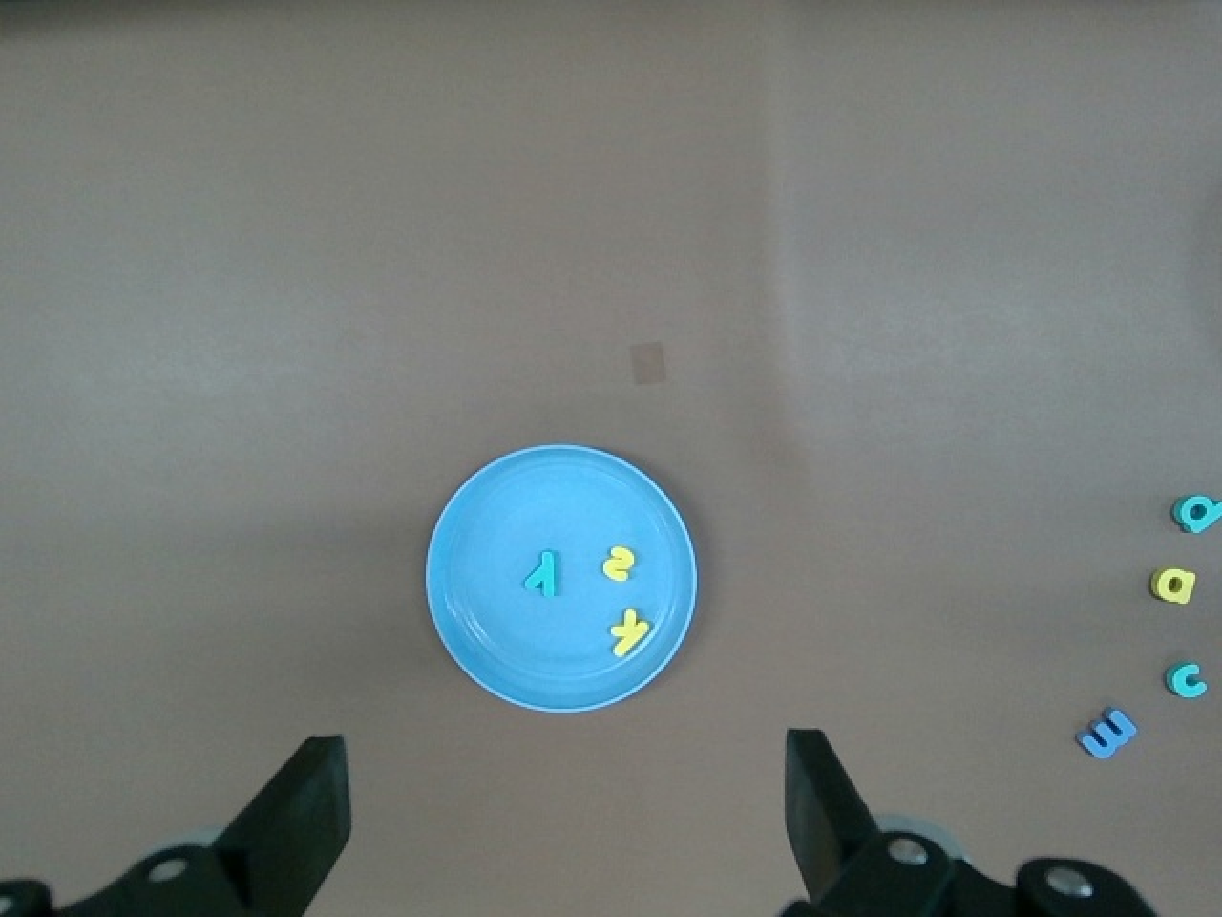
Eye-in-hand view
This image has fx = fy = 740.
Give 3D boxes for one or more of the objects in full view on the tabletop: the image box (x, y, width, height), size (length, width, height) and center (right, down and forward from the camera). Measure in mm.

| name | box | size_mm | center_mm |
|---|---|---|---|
| blue plate | [426, 445, 271, 268] | [194, 193, 16] | [-37, 90, 553] |

